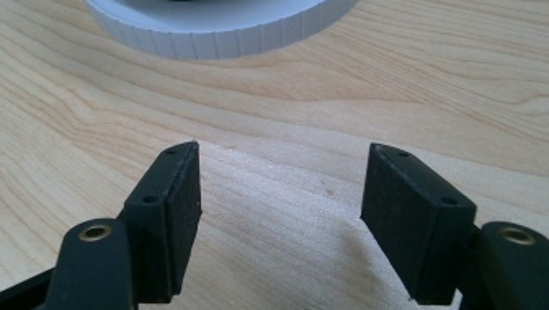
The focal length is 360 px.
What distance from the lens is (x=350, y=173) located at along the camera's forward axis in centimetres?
13.1

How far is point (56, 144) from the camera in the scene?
14.3 centimetres

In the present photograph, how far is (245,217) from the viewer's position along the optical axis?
0.402 ft

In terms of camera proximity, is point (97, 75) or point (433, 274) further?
point (97, 75)

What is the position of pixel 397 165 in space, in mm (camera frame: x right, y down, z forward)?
(30, 3, 88)

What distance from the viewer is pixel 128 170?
0.442 ft

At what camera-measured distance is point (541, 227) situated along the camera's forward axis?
0.118 m

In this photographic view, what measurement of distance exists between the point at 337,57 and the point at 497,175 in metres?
0.079

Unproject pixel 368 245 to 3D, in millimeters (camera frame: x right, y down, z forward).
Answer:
(30, 29, 116)

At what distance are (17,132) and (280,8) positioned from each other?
12.8cm

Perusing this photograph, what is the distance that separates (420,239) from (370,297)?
41 millimetres

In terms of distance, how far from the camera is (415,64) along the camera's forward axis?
0.519 feet

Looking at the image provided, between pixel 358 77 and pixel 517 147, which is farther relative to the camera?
pixel 358 77

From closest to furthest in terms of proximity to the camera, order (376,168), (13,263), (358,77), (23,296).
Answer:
(23,296), (376,168), (13,263), (358,77)

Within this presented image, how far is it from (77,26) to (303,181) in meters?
0.150

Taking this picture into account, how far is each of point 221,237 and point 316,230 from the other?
0.032 meters

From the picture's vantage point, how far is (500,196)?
124mm

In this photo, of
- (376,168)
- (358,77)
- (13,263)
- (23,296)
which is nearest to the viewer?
(23,296)

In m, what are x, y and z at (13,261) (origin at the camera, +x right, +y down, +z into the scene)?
(-0.090, 0.037, 0.117)

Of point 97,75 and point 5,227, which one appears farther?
point 97,75

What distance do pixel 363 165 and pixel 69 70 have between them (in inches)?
5.64

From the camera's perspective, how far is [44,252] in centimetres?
11.8

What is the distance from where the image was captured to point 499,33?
16.7 cm
